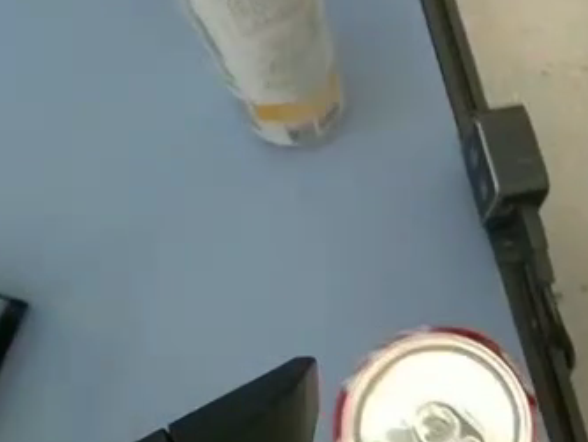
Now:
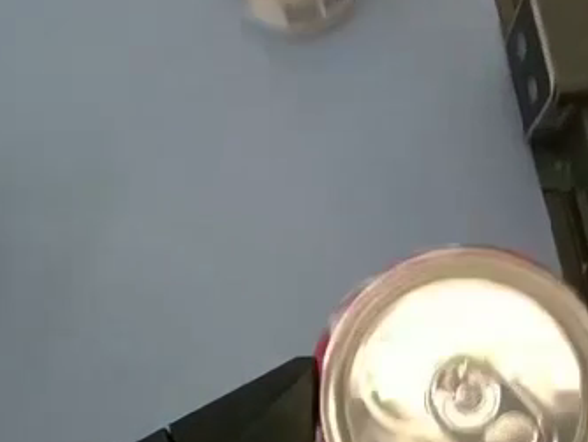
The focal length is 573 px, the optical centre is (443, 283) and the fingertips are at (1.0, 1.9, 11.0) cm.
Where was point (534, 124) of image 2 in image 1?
[486, 215]
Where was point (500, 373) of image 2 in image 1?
[459, 412]
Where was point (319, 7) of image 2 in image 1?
[315, 128]
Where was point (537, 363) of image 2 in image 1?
[483, 404]
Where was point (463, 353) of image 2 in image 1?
[435, 399]
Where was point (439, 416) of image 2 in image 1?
[420, 440]
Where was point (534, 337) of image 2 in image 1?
[481, 387]
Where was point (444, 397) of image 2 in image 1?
[423, 428]
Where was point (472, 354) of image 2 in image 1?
[440, 400]
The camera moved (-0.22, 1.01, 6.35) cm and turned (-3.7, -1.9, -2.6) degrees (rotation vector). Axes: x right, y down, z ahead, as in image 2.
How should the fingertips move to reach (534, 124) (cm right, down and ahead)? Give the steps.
In image 1: (486, 215)
Lens distortion: small
Without the rotation = (486, 215) rotated by (3.7, 1.9, 2.6) degrees = (510, 179)
Shift in y = 179 - 124 = 55 px
Pixels from centre = 179 - 283 = -104 px
Depth = (focal length * move down - pixels from centre * move ahead) / shift = (573 * 1.01 - (-104) * 6.35) / 55 = (578.73 - (-660.4)) / 55 = 1239.13 / 55 = 22.5 cm
Right of the camera = (x - centre x) * depth / focal length = (534 - 443) * 22.5 / 573 = 3.6 cm
Down from the camera = (y - centre y) * depth / focal length = (124 - 283) * 22.5 / 573 = -6.2 cm
Offset = (right, down, depth) - fingertips = (3.6, -6.2, 22.5) - (1.0, 1.9, 11.0) = (2.6, -8.1, 11.5) cm
Is that point where the fingertips would close? no
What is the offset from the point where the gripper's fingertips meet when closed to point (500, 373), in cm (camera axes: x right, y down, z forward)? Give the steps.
In image 1: (459, 412)
Lens distortion: small
Without the rotation = (459, 412) rotated by (3.7, 1.9, 2.6) degrees = (473, 375)
Shift in x = 473 - 500 = -27 px
Pixels from centre = 473 - 443 = 30 px
Depth = (focal length * move right - pixels from centre * move ahead) / shift = (573 * (-0.22) - 30 * 6.35) / (-27) = (-126.06 - 190.5) / (-27) = -316.56 / (-27) = 11.7 cm
Right of the camera = (x - centre x) * depth / focal length = (500 - 443) * 11.7 / 573 = 1.2 cm
Down from the camera = (y - centre y) * depth / focal length = (373 - 283) * 11.7 / 573 = 1.8 cm
Offset = (right, down, depth) - fingertips = (1.2, 1.8, 11.7) - (1.0, 1.9, 11.0) = (0.2, -0.1, 0.7) cm
Is that point where the fingertips would close? maybe
